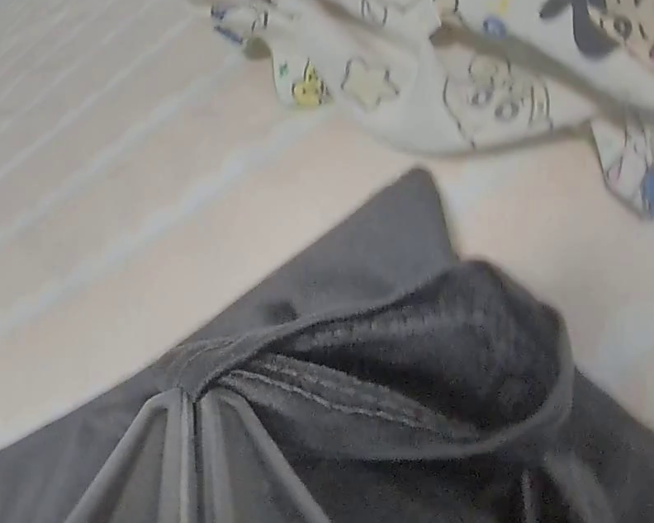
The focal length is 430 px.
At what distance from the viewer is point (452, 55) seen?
0.515 feet

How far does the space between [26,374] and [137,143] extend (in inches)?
6.27

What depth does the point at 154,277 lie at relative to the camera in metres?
0.20

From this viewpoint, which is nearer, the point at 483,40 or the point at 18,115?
the point at 483,40

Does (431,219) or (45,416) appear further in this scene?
(45,416)

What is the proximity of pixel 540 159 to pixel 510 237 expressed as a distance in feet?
0.11

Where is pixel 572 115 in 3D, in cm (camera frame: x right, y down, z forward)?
(8.5, -4.4, 13.8)

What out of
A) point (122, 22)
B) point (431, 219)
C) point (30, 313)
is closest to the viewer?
point (431, 219)

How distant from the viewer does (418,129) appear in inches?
6.15

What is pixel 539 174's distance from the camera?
0.525ft

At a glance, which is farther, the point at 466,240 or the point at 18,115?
the point at 18,115

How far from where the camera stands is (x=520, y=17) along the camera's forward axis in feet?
0.40

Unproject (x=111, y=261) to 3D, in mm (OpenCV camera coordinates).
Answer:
(-116, 3, 215)

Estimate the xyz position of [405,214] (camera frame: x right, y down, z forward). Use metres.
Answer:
(0.026, -0.015, 0.146)

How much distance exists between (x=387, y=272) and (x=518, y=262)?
4.9 cm

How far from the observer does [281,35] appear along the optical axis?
191mm

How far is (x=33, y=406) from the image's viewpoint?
0.20 meters

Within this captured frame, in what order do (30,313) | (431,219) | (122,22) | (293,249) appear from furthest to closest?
1. (122,22)
2. (30,313)
3. (293,249)
4. (431,219)

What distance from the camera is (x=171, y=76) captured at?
25.8 cm

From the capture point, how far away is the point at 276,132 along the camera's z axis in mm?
209

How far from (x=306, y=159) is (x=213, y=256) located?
0.06m

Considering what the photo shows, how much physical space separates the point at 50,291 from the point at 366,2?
0.758ft

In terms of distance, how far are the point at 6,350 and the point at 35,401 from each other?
0.05m
